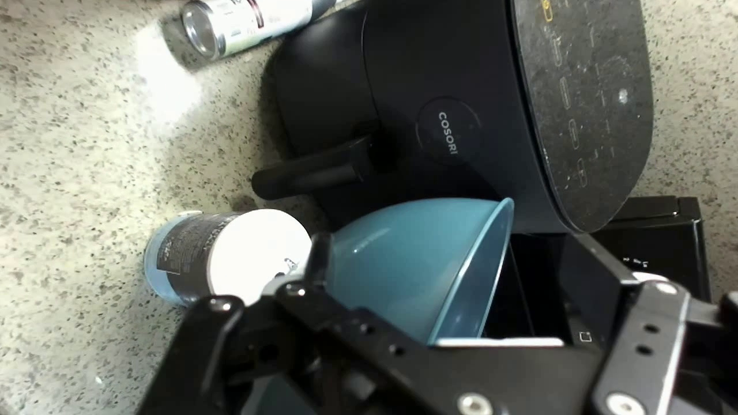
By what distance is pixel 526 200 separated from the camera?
0.33m

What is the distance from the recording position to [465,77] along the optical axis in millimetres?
305

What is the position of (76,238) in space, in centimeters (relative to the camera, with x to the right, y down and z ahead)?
(-23.9, 2.4, 34.3)

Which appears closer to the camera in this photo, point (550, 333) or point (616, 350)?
point (616, 350)

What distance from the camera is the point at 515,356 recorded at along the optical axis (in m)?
0.09

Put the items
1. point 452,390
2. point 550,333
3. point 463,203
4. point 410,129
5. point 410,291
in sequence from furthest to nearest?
point 550,333
point 410,129
point 463,203
point 410,291
point 452,390

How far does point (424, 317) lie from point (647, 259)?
1.229 feet

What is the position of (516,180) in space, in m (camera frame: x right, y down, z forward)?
(0.109, -0.021, 0.319)

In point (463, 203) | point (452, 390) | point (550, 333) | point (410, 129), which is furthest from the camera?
point (550, 333)

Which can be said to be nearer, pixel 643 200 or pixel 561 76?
pixel 561 76

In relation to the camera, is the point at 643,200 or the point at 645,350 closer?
the point at 645,350

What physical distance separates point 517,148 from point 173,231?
0.28m

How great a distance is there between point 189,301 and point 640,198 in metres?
0.48

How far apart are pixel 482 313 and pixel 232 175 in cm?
28.5

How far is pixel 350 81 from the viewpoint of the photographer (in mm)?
378

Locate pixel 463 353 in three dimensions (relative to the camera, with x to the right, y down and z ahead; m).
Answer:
(0.020, 0.032, 0.094)

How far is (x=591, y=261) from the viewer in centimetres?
13.9

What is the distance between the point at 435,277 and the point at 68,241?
307 millimetres

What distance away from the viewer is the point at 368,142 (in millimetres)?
357

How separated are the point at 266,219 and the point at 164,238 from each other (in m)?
0.11

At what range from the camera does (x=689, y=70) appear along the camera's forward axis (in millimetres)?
452

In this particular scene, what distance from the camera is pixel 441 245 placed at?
21.3 centimetres

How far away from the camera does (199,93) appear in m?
0.41
